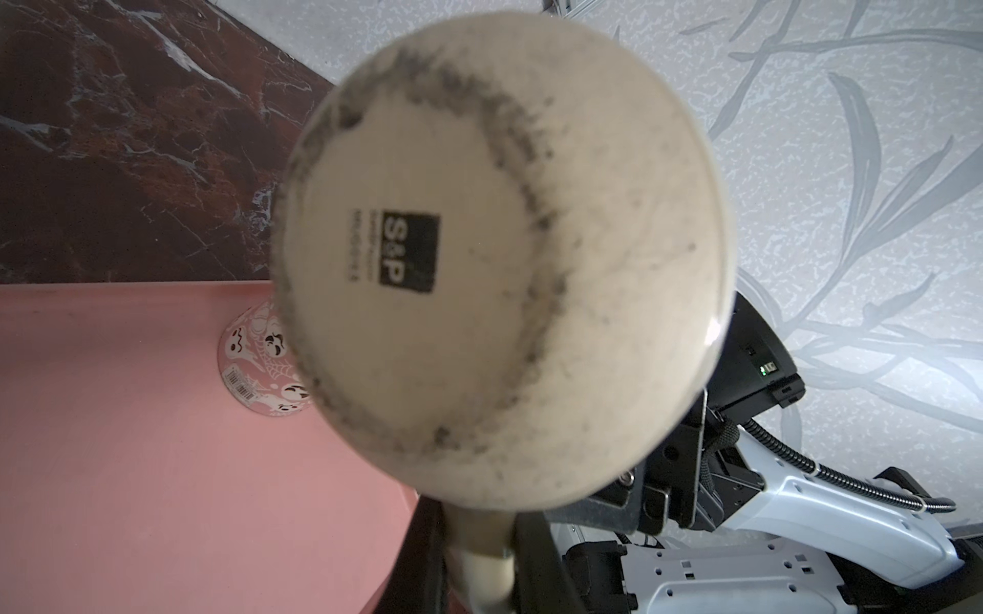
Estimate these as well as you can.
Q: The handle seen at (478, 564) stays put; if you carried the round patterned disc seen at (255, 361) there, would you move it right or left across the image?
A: Right.
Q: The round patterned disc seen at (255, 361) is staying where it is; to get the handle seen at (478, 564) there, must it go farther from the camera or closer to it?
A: Farther.
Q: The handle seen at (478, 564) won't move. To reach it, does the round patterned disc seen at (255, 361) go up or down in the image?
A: Down.
